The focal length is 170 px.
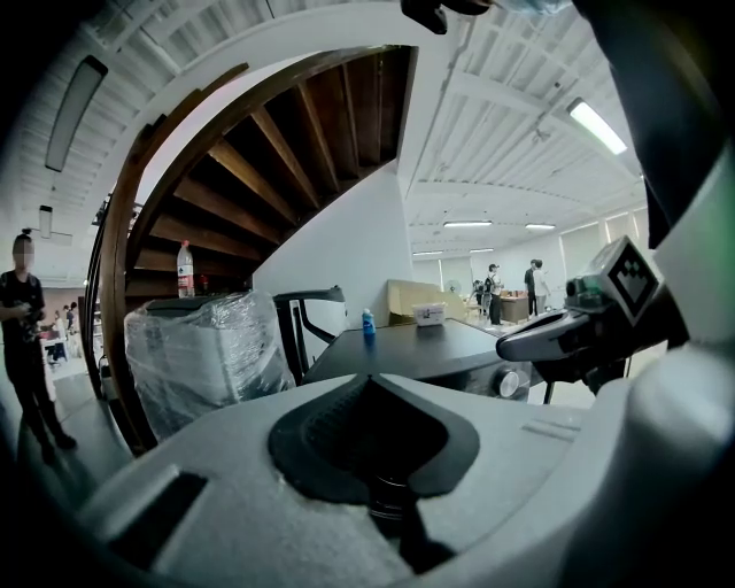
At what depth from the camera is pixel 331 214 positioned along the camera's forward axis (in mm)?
1740

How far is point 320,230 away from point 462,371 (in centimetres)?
176.3

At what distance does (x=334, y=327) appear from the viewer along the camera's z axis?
128.3 centimetres

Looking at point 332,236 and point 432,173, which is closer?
point 332,236

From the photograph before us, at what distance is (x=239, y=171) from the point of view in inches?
30.38

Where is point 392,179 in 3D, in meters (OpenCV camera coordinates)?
(0.273, -1.255, 1.794)

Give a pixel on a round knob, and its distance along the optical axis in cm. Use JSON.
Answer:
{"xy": [502, 383], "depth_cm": 31.5}

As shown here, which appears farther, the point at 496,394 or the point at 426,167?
the point at 426,167

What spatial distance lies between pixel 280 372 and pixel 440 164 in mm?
2800

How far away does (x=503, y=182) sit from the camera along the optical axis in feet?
7.32

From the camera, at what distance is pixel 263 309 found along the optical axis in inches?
27.03

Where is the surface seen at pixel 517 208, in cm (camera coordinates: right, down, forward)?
(353.0, -191.2, 315.0)

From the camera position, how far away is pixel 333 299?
4.358 ft

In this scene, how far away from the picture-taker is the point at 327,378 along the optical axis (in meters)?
0.37

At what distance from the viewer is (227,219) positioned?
95.8 cm

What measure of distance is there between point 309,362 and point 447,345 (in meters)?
1.03

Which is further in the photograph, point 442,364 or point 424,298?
point 424,298

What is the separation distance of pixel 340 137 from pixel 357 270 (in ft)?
3.96
